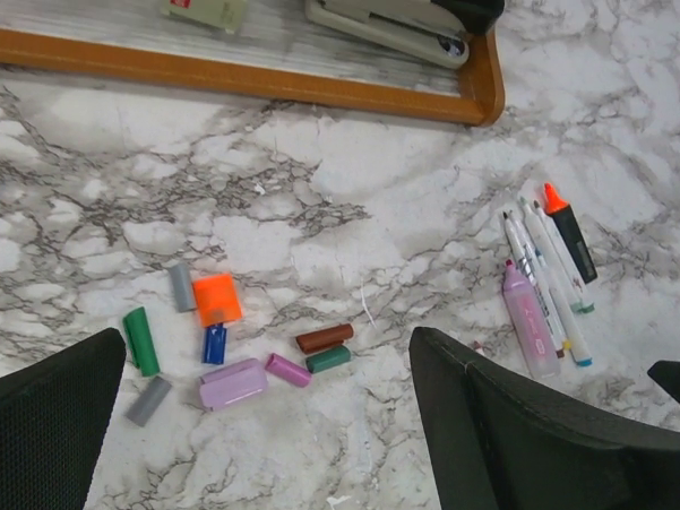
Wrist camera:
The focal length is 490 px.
(1) Hey, how wide's the orange cap at (214, 291) (cm)?
Solution: 2.5 cm
(2) Which one is closer up, the marker at (557, 206) or the grey cap at (147, 402)?
Solution: the grey cap
(3) Distance, the orange cap at (214, 291) to the grey cap at (147, 402) (cm)?
Solution: 7.9 cm
(4) Compute the norm of the vector from the green cap at (135, 321) to the marker at (557, 206). [cm]
Solution: 38.2 cm
